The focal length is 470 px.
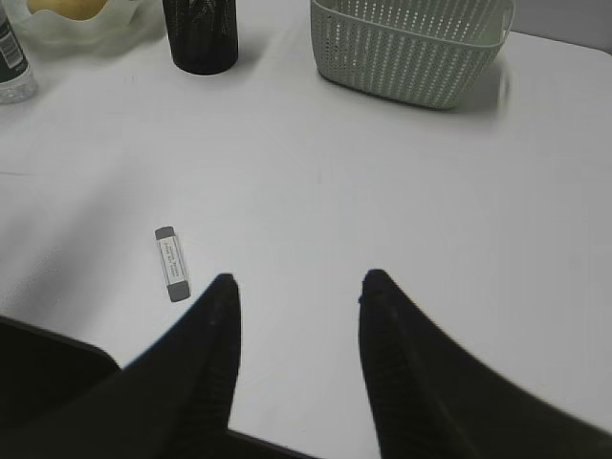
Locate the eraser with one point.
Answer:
(171, 265)

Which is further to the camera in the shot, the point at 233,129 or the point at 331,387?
the point at 233,129

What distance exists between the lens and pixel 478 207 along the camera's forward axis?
427 millimetres

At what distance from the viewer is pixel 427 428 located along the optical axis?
0.07 metres

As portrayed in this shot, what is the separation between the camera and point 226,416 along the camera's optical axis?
102 mm

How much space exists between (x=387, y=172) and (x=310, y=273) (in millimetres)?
136

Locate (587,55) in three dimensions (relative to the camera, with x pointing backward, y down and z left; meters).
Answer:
(-0.597, -0.197, -0.353)

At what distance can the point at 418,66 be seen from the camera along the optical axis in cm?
46.5

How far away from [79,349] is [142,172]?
0.16 meters

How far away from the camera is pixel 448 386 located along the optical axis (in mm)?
72

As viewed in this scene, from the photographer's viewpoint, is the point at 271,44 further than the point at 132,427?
Yes

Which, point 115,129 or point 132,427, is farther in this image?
point 115,129

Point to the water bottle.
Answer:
[10,57]

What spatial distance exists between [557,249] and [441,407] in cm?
39.2

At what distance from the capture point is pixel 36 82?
1.556 ft

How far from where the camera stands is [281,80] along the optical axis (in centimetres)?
52.0

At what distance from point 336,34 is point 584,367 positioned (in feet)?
1.18

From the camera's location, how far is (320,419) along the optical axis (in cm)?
30.7

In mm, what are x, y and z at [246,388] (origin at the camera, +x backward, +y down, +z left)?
(-315, 118, 42)
